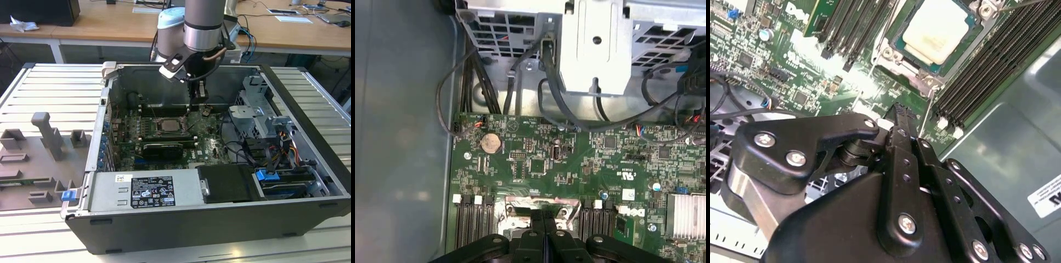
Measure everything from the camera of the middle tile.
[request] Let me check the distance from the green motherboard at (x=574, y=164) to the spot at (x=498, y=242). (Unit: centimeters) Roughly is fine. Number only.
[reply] 14
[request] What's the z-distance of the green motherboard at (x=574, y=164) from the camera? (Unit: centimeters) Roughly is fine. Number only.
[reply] 22
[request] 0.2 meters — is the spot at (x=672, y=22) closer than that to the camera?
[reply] Yep.
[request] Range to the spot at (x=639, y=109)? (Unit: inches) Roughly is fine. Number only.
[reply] 9
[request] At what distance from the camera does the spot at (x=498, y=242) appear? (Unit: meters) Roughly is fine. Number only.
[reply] 0.10
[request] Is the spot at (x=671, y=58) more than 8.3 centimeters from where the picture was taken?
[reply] Yep.
